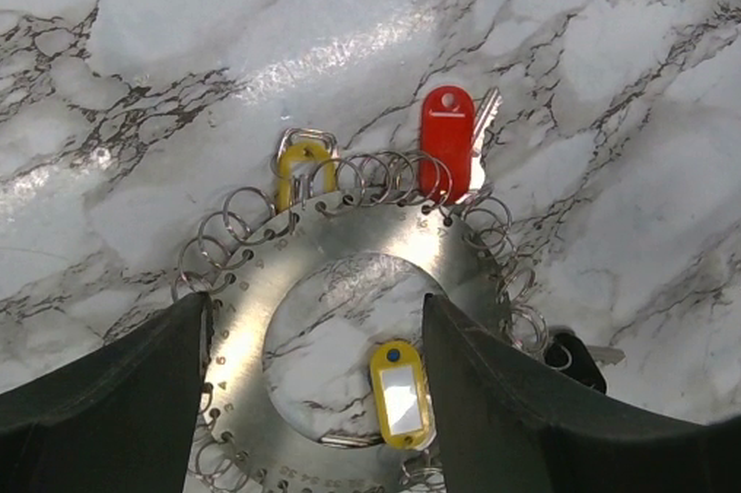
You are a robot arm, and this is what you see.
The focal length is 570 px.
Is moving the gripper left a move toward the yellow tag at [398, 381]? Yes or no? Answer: no
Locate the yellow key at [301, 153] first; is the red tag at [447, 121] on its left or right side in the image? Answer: right
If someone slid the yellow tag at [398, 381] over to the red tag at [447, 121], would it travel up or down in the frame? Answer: up
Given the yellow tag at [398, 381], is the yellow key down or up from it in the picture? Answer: up
